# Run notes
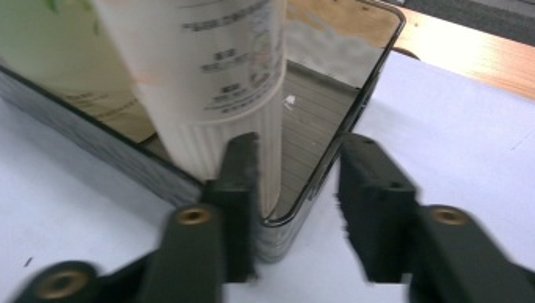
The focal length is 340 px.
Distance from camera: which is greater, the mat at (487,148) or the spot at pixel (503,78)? the spot at pixel (503,78)
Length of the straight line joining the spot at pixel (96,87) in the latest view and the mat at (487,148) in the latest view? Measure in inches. 10.1 inches
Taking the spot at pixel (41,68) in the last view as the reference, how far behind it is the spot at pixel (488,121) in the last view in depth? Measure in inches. 3.3 inches
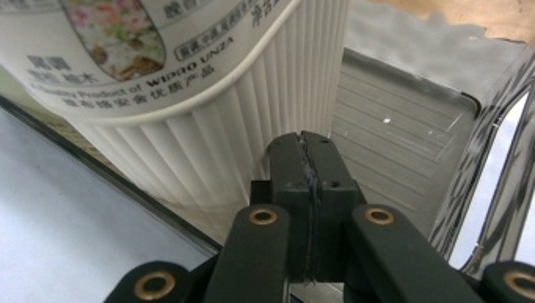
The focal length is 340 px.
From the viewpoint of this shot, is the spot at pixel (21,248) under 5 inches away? no
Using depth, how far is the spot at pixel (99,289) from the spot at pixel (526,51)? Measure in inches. 8.8 inches
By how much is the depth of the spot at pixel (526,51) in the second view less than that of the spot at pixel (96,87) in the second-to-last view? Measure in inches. 1.2 inches
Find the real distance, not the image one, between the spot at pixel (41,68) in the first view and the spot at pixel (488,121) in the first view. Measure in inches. 11.4 inches
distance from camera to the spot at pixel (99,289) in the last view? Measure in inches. 6.3 inches
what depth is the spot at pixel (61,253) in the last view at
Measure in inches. 6.6 inches
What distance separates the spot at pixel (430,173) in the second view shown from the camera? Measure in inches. 6.9 inches
